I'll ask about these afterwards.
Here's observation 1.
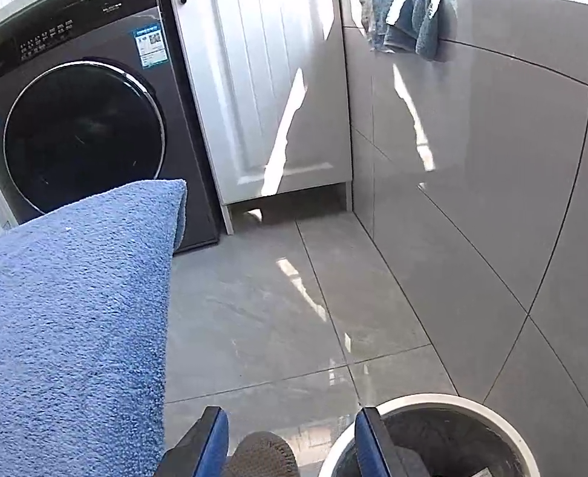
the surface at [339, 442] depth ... 13.4 inches.
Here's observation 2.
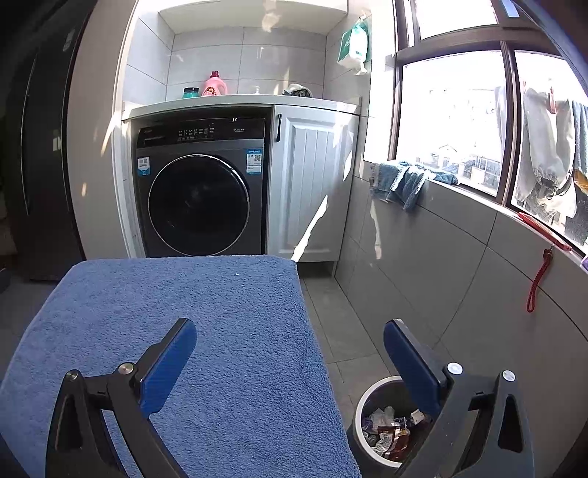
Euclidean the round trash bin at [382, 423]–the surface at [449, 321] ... 12.7 inches.
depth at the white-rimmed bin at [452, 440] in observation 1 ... 14.7 inches.
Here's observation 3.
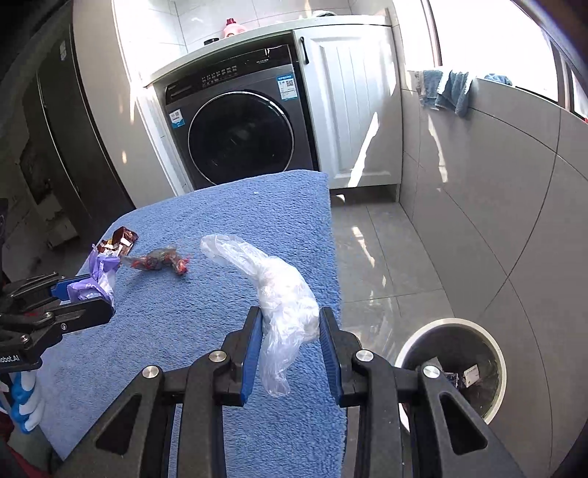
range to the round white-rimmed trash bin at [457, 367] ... 14.3 inches.
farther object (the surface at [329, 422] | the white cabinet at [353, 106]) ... The white cabinet at [353, 106].
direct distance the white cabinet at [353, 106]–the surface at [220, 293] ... 35.4 inches.
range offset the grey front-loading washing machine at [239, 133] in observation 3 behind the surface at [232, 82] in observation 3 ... 6.1 inches.
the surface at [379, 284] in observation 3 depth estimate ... 29.9 inches.
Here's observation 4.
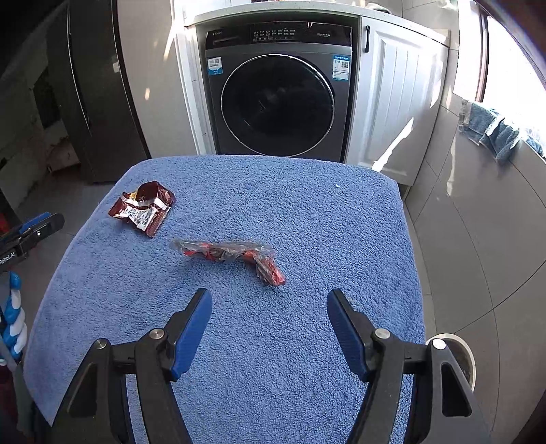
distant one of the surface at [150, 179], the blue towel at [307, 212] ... The surface at [150, 179].
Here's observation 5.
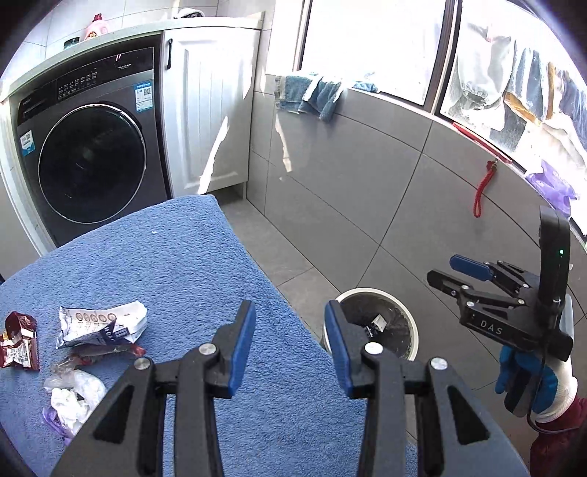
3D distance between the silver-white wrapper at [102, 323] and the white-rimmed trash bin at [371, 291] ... 21.9 inches.
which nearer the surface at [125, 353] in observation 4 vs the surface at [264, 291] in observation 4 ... The surface at [125, 353] in observation 4.
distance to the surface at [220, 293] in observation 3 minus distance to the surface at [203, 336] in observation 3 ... 1.5 inches.
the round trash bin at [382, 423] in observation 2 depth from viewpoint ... 17.2 inches.
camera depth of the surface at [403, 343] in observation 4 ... 2.5 inches.
